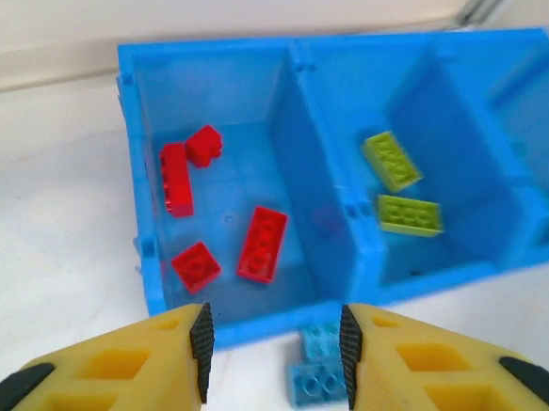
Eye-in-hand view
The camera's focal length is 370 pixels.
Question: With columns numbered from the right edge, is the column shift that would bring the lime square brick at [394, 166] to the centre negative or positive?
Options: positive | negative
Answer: positive

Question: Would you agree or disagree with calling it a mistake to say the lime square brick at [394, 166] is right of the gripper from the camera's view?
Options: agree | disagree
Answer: disagree

